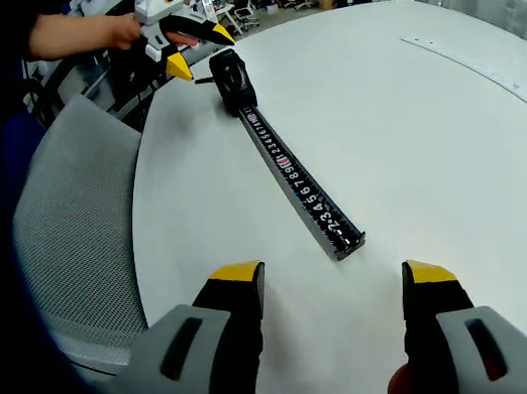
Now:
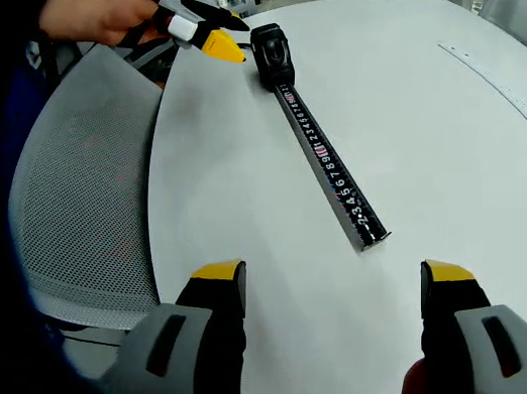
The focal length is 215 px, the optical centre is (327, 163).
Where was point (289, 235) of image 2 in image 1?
[260, 252]
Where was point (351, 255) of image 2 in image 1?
[327, 265]
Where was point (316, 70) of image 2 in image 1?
[279, 87]
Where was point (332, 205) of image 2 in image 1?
[300, 215]
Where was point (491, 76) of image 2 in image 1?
[461, 57]
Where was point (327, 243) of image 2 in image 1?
[300, 256]
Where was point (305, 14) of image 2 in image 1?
[269, 38]
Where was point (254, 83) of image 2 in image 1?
[221, 111]
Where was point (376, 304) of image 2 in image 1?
[364, 317]
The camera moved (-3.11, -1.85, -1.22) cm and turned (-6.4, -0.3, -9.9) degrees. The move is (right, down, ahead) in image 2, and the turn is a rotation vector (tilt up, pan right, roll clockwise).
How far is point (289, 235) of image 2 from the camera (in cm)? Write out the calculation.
Match in image 1: (260, 252)
Lens distortion: too large to triangulate
Depth ≈ 18.1 cm
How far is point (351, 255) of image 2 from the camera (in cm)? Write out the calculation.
Match in image 1: (327, 265)
Lens distortion: too large to triangulate
Depth ≈ 16.9 cm
